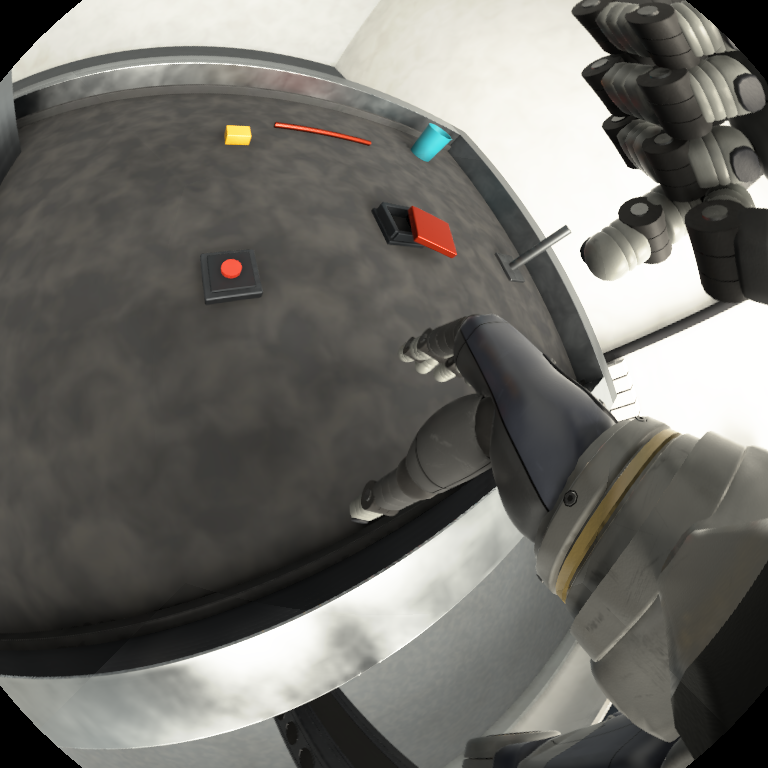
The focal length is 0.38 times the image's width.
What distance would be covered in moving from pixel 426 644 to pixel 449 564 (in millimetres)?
1416

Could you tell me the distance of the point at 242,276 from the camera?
23.8 cm

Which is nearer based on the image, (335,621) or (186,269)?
(335,621)

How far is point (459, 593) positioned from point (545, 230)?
2269 mm

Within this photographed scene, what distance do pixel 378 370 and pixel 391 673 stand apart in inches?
58.31

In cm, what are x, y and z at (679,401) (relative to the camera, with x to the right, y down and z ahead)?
(188.4, 11.2, 119.7)

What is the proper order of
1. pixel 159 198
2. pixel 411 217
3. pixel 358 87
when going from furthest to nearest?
pixel 358 87 → pixel 411 217 → pixel 159 198

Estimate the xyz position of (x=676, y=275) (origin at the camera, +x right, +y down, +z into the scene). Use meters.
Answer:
(1.771, -0.657, 1.059)

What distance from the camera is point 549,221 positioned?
5.430 ft

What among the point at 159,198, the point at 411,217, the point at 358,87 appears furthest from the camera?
the point at 358,87

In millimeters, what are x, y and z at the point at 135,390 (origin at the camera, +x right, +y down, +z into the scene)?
(-196, 5, 174)

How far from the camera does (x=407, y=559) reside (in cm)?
17.9

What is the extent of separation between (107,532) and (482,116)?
305.7 centimetres

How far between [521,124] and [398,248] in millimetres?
2385

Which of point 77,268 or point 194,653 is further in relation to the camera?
point 77,268

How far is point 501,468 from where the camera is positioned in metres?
0.080

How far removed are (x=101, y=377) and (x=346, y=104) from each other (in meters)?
0.721

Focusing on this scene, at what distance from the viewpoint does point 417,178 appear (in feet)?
1.647

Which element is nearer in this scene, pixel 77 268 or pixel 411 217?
pixel 77 268

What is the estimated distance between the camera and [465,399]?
4.01 inches

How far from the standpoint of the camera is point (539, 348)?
522 millimetres

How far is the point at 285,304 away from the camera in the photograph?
26.9 cm

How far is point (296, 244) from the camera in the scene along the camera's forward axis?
29.6cm
